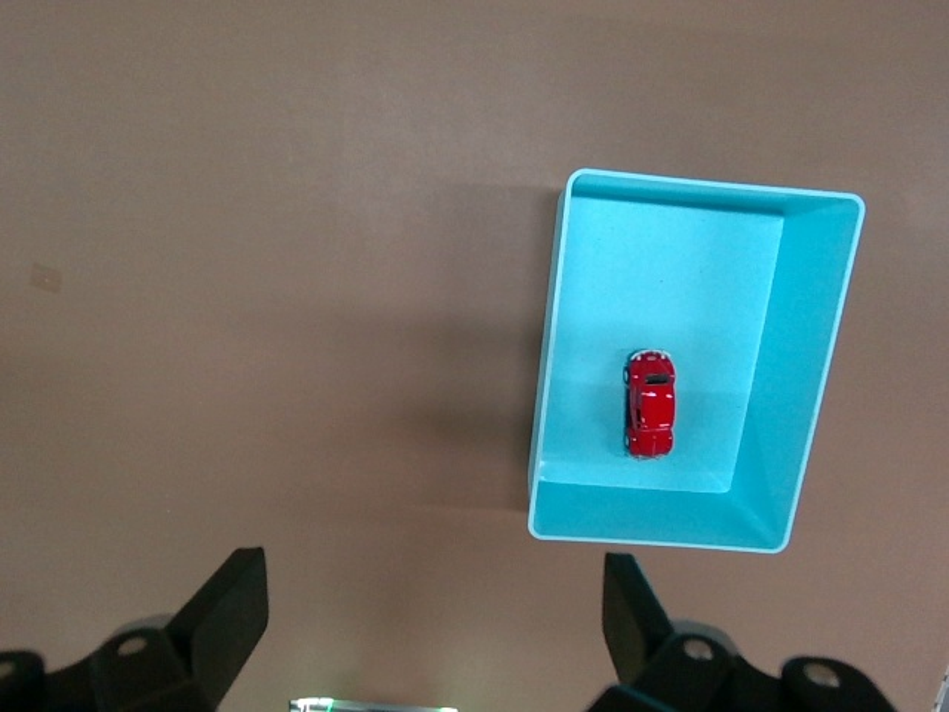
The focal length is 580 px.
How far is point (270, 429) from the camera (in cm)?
59.2
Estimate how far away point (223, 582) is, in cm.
13.0
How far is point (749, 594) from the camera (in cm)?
64.9
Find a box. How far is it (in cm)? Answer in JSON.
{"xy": [799, 358], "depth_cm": 53.1}
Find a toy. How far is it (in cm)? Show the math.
Location: (650, 404)
Edge pixels: (650, 350), (650, 457)
Size in the image = 457 − 350 = 107 px
Actual size ≈ 10.4 cm
Distance from the camera = focal length × actual size / size in the image = 580 × 10.4 / 107 = 56.4 cm
